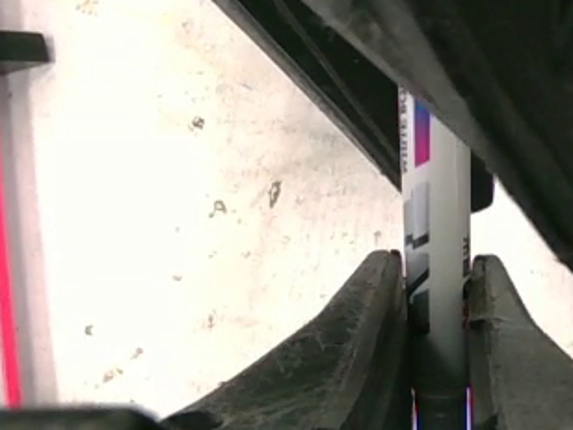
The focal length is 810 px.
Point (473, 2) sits 66 millimeters from the camera.
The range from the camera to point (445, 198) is 114 millimeters.
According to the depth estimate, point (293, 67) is 115 millimeters from the camera.
